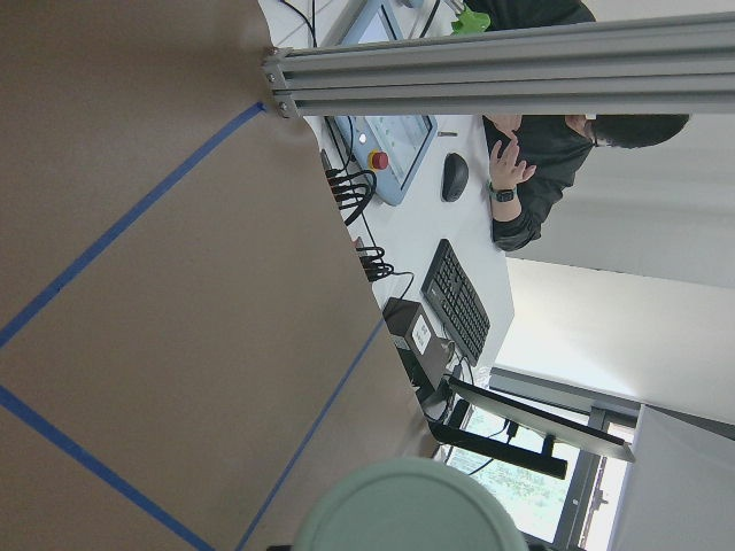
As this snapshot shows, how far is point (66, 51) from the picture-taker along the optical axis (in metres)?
0.391

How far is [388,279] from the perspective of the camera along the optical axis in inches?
41.34

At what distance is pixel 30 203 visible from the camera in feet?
1.270

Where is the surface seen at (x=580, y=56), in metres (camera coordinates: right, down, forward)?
(0.158, -0.164, 0.395)

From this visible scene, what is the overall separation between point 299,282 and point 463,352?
33.48 inches

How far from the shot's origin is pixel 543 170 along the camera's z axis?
1495 mm

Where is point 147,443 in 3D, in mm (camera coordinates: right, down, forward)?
(-209, 158, 506)

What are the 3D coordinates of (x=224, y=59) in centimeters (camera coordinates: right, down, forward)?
(-13.7, -21.0, 51.1)

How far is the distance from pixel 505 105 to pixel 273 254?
0.301 meters

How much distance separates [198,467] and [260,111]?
38.2 centimetres

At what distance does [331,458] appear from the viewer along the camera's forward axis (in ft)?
2.561

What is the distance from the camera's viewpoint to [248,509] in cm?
64.3

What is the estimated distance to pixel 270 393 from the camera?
0.644m

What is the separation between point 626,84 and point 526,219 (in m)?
1.119

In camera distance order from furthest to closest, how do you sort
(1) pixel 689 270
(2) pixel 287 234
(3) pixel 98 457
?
(1) pixel 689 270
(2) pixel 287 234
(3) pixel 98 457

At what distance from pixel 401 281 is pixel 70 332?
0.730 meters

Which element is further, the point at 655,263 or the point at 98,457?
the point at 655,263

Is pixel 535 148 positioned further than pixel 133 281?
Yes

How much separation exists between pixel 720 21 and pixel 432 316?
3.094ft

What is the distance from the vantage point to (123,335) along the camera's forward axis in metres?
0.467

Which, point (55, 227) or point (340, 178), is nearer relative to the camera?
point (55, 227)

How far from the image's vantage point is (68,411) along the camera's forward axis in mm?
436

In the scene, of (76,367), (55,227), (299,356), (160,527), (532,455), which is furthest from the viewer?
(532,455)
